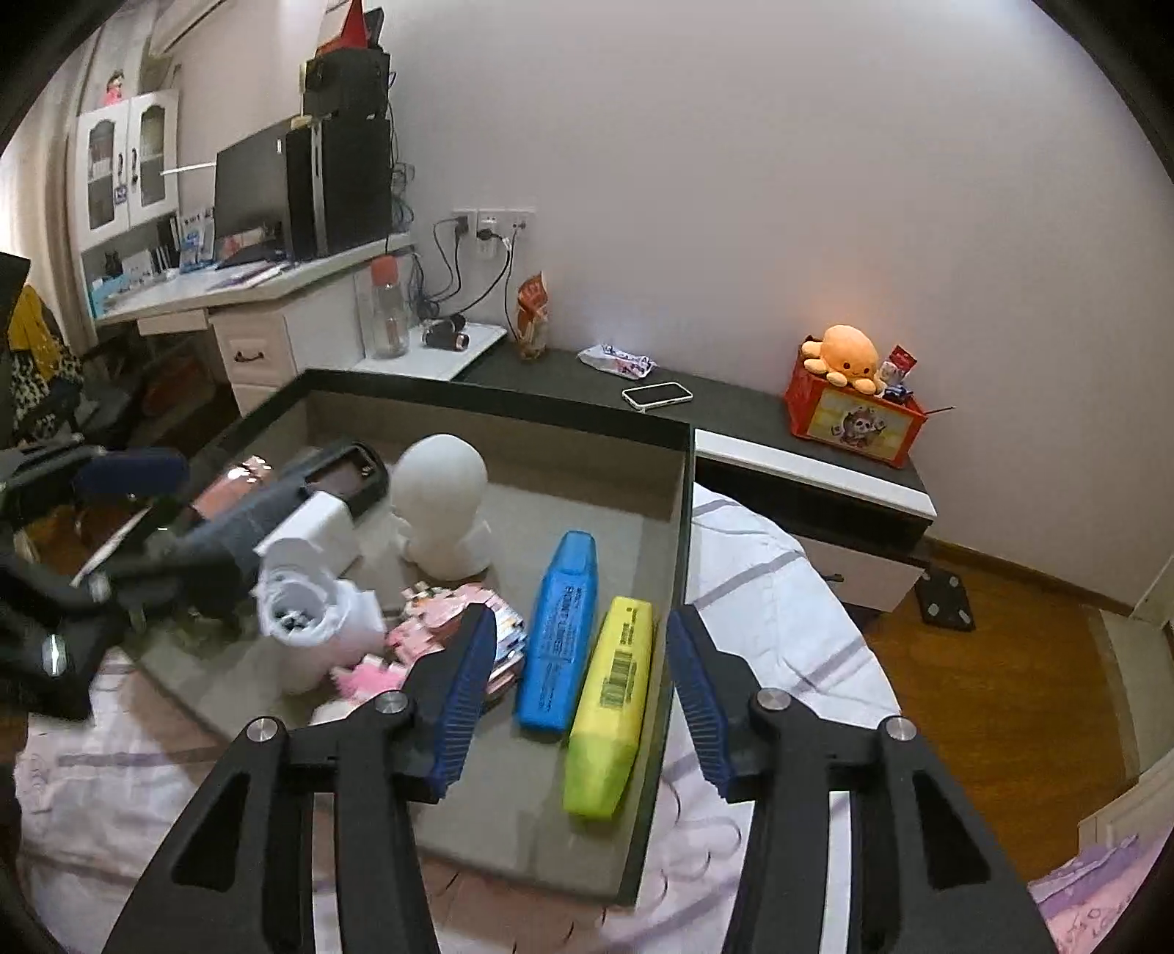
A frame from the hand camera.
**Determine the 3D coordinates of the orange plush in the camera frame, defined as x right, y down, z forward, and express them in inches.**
(23.0, -12.7, 32.6)

